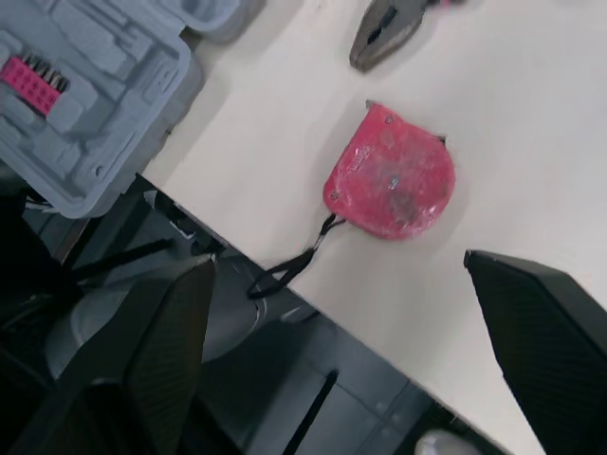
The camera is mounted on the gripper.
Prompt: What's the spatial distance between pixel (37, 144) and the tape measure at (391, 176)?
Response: 21.8 cm or so.

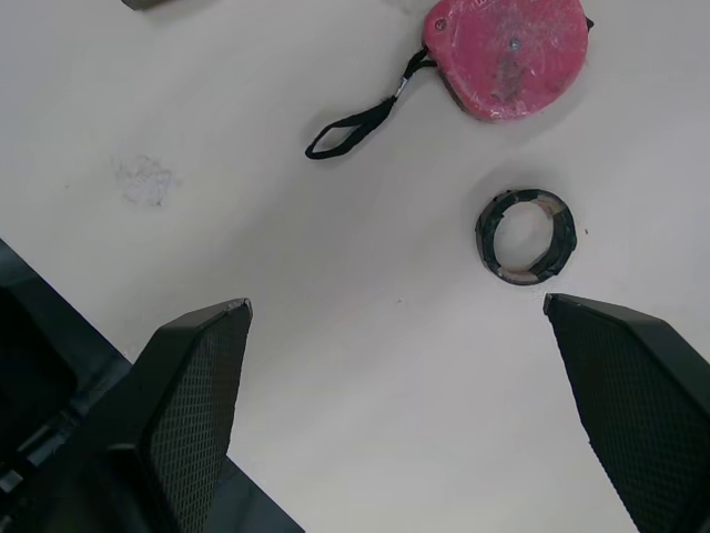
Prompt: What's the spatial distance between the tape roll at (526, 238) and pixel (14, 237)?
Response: 24.6 cm or so.

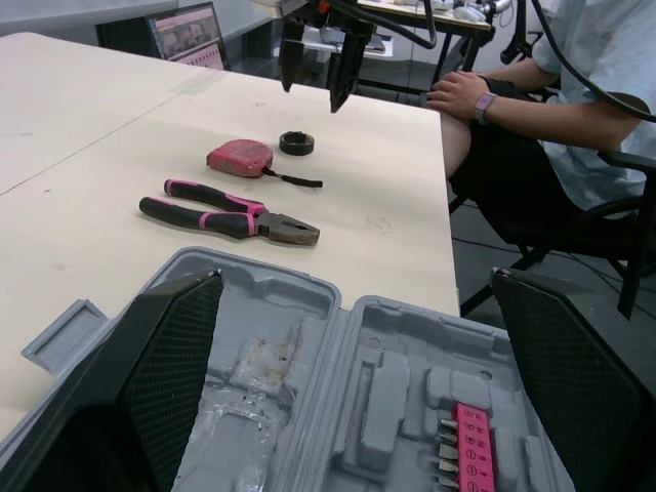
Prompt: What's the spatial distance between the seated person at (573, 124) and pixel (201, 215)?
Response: 77.2 cm or so.

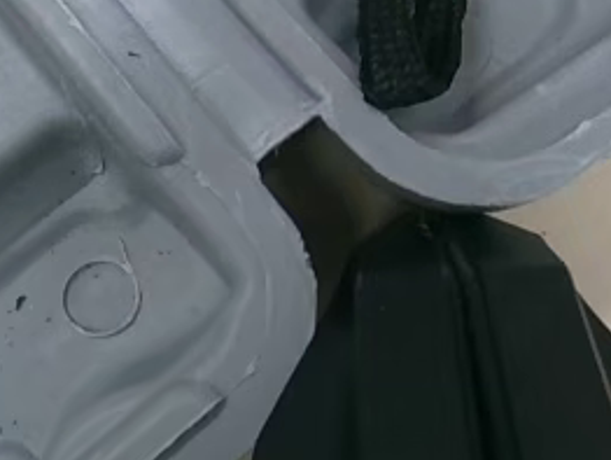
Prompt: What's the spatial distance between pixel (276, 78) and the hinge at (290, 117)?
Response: 0.5 cm or so.

